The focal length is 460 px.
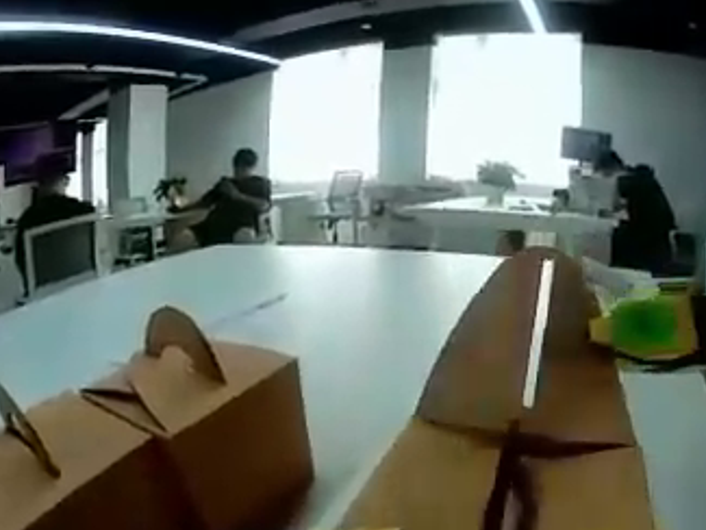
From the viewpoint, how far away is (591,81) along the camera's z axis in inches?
142.45

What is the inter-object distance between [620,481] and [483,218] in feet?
7.556

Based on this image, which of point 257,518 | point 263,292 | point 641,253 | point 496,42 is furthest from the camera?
point 496,42

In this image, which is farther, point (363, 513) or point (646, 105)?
point (646, 105)

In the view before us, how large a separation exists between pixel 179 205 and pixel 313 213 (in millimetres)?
1417

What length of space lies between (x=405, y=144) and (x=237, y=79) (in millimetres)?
2452

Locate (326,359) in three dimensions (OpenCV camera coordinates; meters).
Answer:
(-0.028, 0.093, 0.455)

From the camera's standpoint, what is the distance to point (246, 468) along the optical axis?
21.1cm

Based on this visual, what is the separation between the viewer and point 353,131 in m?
4.770

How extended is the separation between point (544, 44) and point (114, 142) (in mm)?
5152

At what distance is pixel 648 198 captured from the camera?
2.512 meters

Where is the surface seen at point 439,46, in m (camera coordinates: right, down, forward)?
(0.740, -2.234, 4.238)

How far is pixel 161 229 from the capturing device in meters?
3.984

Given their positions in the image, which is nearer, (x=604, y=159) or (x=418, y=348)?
(x=418, y=348)

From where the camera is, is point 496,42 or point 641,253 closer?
point 641,253

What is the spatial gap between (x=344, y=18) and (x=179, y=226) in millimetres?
2384

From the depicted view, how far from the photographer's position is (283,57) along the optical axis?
4997mm

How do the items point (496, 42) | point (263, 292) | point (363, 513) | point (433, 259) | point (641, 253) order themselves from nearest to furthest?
1. point (363, 513)
2. point (263, 292)
3. point (433, 259)
4. point (641, 253)
5. point (496, 42)

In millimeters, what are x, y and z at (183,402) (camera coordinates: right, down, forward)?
(-81, 59, 196)

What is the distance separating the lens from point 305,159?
5082 millimetres

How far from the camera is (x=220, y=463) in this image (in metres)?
0.196

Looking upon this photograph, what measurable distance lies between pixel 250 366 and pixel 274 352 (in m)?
0.021

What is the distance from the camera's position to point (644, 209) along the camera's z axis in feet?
8.255
